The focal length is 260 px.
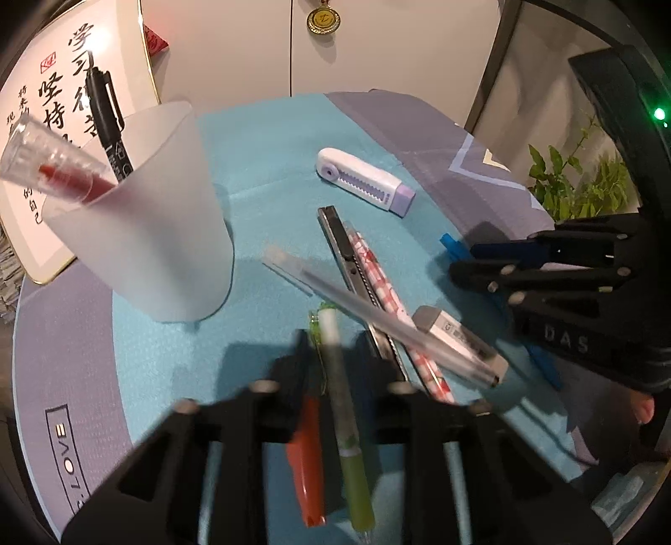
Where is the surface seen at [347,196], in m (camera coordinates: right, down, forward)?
(0.008, -0.057, 0.184)

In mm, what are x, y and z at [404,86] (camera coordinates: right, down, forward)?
(163, -454, 489)

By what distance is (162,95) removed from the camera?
31.4 cm

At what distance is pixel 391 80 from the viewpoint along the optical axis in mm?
467

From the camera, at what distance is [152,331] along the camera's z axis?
11.9cm

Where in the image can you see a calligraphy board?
[55,84]

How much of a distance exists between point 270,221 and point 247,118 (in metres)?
0.175

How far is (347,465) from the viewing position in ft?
0.291

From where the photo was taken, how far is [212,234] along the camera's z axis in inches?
4.31

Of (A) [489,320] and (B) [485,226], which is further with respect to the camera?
(B) [485,226]

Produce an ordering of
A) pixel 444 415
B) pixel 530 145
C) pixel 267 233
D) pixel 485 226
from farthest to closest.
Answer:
pixel 530 145
pixel 485 226
pixel 267 233
pixel 444 415

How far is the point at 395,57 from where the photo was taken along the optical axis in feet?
1.350

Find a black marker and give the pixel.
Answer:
[105, 117]

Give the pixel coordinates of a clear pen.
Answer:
(377, 318)

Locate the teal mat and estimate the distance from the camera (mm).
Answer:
(268,159), 202 mm

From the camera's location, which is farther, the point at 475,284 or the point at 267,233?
the point at 267,233

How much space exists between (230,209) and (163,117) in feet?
0.304

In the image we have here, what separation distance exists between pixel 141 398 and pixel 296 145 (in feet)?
0.763

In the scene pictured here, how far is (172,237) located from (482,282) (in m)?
0.145

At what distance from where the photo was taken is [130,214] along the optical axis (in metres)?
0.059

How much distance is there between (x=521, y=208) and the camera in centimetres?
20.4

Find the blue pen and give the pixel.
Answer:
(451,245)

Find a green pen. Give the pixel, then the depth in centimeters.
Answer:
(344, 411), 10.3 centimeters
